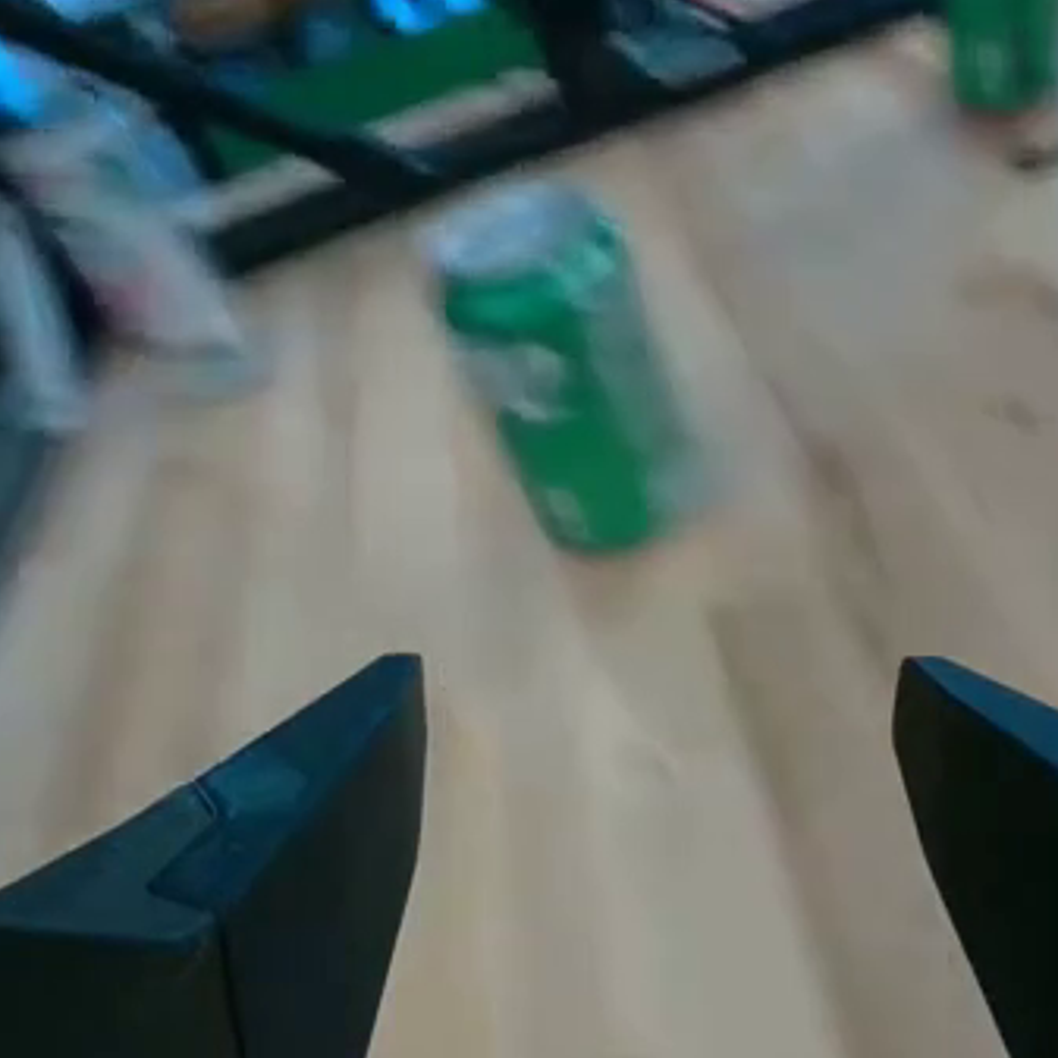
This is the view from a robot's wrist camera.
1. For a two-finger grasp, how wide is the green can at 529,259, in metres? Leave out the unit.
0.057
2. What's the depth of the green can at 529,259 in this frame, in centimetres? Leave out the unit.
29.7
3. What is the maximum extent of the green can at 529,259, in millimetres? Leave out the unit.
126
